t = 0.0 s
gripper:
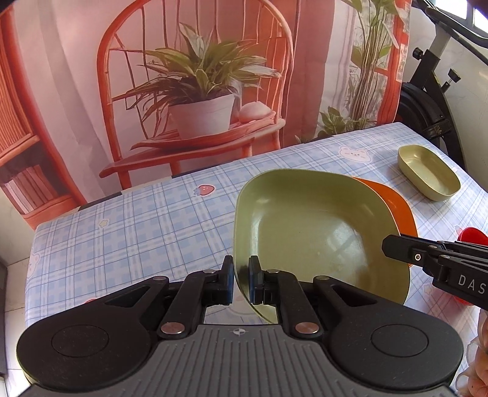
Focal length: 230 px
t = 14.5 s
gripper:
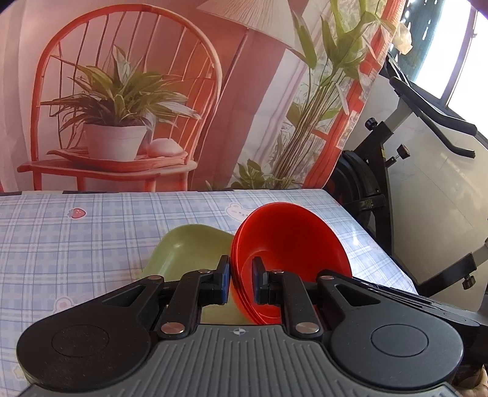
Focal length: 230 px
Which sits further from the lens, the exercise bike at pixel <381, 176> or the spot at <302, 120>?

the exercise bike at pixel <381, 176>

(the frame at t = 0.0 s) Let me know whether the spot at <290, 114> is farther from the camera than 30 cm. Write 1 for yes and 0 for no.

1

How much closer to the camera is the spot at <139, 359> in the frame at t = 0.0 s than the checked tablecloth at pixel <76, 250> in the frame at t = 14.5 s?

20.6 cm

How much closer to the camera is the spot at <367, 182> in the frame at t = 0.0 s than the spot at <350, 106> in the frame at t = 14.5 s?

34.2 cm

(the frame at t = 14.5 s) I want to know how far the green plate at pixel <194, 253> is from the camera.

29.4 cm

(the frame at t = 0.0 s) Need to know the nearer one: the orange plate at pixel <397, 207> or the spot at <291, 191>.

the spot at <291, 191>

